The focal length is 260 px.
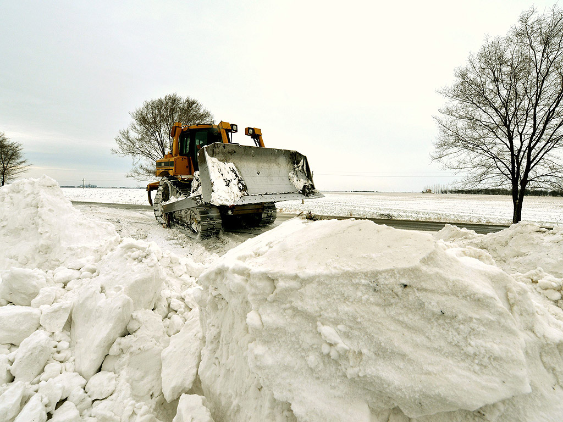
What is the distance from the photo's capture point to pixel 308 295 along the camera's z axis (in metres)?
1.40

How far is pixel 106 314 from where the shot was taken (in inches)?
85.5

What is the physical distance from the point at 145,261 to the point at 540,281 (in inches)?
133

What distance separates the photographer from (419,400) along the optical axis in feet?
3.85

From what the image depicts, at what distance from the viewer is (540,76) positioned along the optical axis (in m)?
8.15

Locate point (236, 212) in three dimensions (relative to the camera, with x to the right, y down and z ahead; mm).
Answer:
(-1358, 58, 7801)

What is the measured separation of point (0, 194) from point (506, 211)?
2467 cm

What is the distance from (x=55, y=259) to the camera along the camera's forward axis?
4141 mm

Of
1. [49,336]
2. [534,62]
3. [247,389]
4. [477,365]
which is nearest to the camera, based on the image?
[477,365]

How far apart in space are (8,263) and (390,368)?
556cm

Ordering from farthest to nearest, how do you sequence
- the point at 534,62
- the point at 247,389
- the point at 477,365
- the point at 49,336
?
1. the point at 534,62
2. the point at 49,336
3. the point at 247,389
4. the point at 477,365

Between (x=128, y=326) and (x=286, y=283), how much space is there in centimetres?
168

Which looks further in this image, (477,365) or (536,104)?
(536,104)

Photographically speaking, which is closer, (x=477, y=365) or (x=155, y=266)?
(x=477, y=365)

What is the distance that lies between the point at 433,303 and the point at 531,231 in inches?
117

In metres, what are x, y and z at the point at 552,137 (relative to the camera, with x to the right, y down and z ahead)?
(8.59, -2.32, 8.25)

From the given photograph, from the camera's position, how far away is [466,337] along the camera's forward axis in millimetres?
1199

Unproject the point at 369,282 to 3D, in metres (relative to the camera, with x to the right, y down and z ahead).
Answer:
(0.45, 0.37, 1.34)

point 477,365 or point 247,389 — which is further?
point 247,389

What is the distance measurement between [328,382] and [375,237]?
81 cm

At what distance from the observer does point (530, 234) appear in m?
3.06

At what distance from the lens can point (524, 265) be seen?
2.81 m

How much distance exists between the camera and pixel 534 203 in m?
25.0
